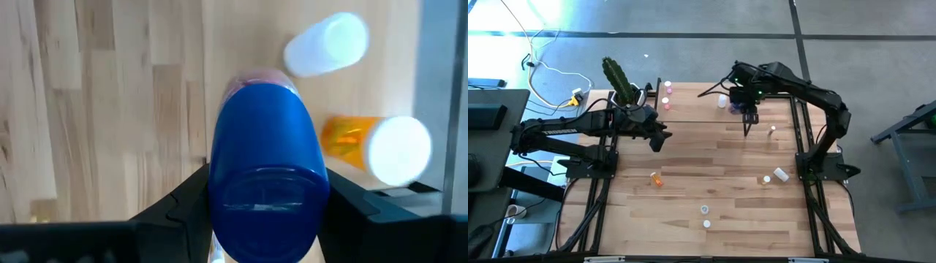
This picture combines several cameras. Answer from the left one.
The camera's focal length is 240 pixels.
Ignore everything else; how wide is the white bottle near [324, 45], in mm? I'd put it at 31 millimeters.
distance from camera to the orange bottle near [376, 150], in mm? It's 146 millimeters away.
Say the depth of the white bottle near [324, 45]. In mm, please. Roughly 142 millimeters from the viewpoint.
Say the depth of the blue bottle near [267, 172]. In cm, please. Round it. Maybe 7 centimeters.
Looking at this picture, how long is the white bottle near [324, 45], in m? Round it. 0.06 meters, roughly.
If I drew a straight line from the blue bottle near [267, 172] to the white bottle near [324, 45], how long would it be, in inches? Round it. 4 inches or so.
